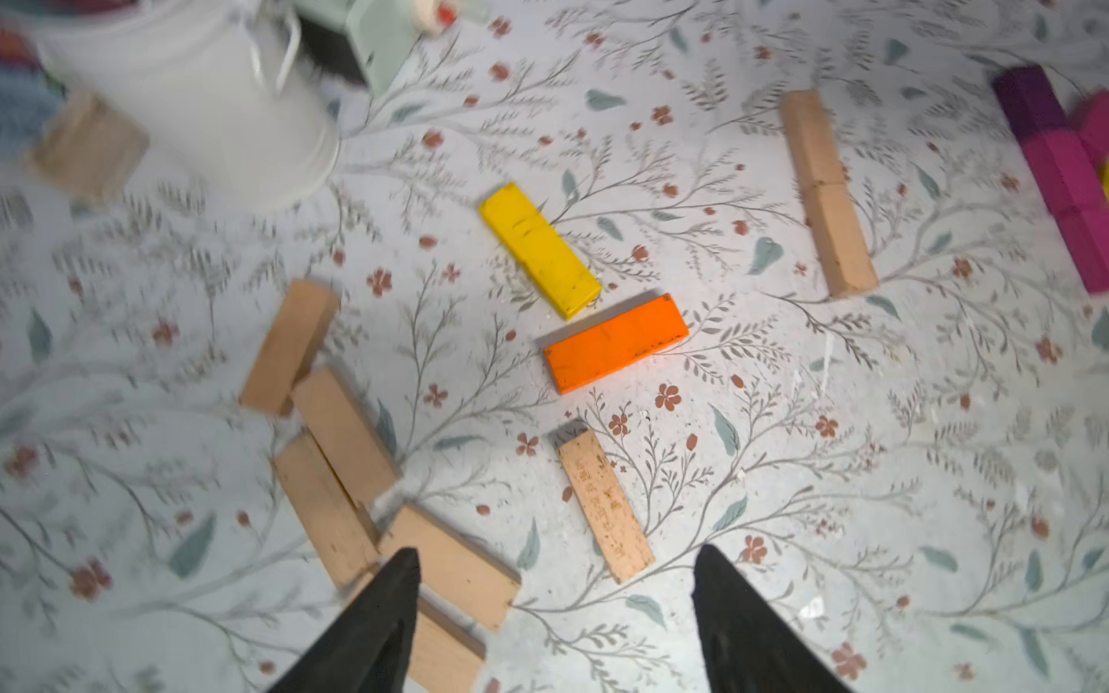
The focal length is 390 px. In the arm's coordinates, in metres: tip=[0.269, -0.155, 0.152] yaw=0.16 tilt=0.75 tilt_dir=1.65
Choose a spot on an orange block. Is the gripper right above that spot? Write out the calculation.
Orange block: pixel (616, 343)
Going straight down, the gripper lands at: (537, 506)
Error right in the picture ≈ 0.047 m
Error up in the picture ≈ 0.088 m
Picture right, in the arm's axes = (cos(yaw), sin(yaw)) = (cos(0.16), sin(0.16)) = (0.987, 0.159)
Picture up, in the arm's axes = (-sin(yaw), cos(yaw)) = (-0.159, 0.987)
Move = error right × picture right + error up × picture up = 0.047 × (0.987, 0.159) + 0.088 × (-0.159, 0.987) = (0.032, 0.094) m
New position = tip + move = (0.269, -0.155) + (0.032, 0.094) = (0.301, -0.061) m
Distance to move = √(0.032² + 0.094²) = 0.099 m
Lined up (within 0.02 m)? 0.099 ≥ 0.02, so no
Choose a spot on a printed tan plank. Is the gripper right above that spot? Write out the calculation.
Printed tan plank: pixel (606, 503)
Going straight down, the gripper lands at: (537, 506)
Error right in the picture ≈ 0.038 m
Error up in the picture ≈ 0.002 m
Picture right, in the arm's axes = (cos(yaw), sin(yaw)) = (cos(0.16), sin(0.16)) = (0.987, 0.159)
Picture up, in the arm's axes = (-sin(yaw), cos(yaw)) = (-0.159, 0.987)
Move = error right × picture right + error up × picture up = 0.038 × (0.987, 0.159) + 0.002 × (-0.159, 0.987) = (0.037, 0.008) m
New position = tip + move = (0.269, -0.155) + (0.037, 0.008) = (0.306, -0.147) m
Distance to move = √(0.037² + 0.008²) = 0.038 m
Lined up (within 0.02 m)? 0.038 ≥ 0.02, so no
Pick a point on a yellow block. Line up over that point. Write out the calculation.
Yellow block: pixel (539, 248)
Going straight down, the gripper lands at: (537, 506)
Error right in the picture ≈ 0.000 m
Error up in the picture ≈ 0.145 m
Picture right, in the arm's axes = (cos(yaw), sin(yaw)) = (cos(0.16), sin(0.16)) = (0.987, 0.159)
Picture up, in the arm's axes = (-sin(yaw), cos(yaw)) = (-0.159, 0.987)
Move = error right × picture right + error up × picture up = 0.000 × (0.987, 0.159) + 0.145 × (-0.159, 0.987) = (-0.023, 0.143) m
New position = tip + move = (0.269, -0.155) + (-0.023, 0.143) = (0.246, -0.012) m
Distance to move = √((-0.023)² + 0.143²) = 0.145 m
Lined up already (within 0.02 m)? 0.145 ≥ 0.02, so no
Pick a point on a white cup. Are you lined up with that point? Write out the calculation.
White cup: pixel (198, 108)
Going straight down, the gripper lands at: (537, 506)
Error right in the picture ≈ -0.168 m
Error up in the picture ≈ 0.178 m
Picture right, in the arm's axes = (cos(yaw), sin(yaw)) = (cos(0.16), sin(0.16)) = (0.987, 0.159)
Picture up, in the arm's axes = (-sin(yaw), cos(yaw)) = (-0.159, 0.987)
Move = error right × picture right + error up × picture up = -0.168 × (0.987, 0.159) + 0.178 × (-0.159, 0.987) = (-0.194, 0.149) m
New position = tip + move = (0.269, -0.155) + (-0.194, 0.149) = (0.075, -0.006) m
Distance to move = √((-0.194)² + 0.149²) = 0.245 m
Lined up (within 0.02 m)? 0.245 ≥ 0.02, so no
